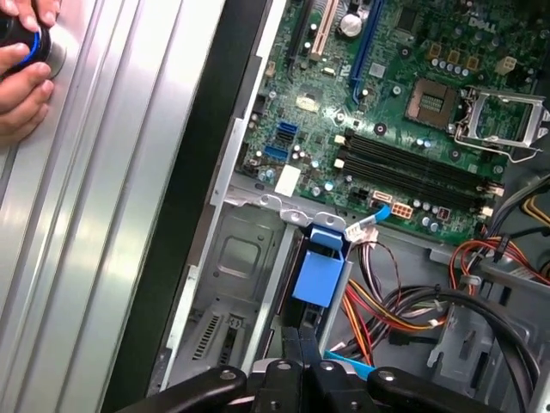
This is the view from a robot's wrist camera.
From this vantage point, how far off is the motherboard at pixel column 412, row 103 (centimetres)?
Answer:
Roughly 31.9 cm
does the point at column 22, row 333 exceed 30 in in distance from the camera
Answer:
Nope
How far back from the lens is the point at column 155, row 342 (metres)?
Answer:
Roughly 0.167 m
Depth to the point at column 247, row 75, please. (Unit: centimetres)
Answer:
Roughly 16.7 cm
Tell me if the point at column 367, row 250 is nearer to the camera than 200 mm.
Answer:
Nope
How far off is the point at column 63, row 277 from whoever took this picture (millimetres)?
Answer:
Roughly 344 mm
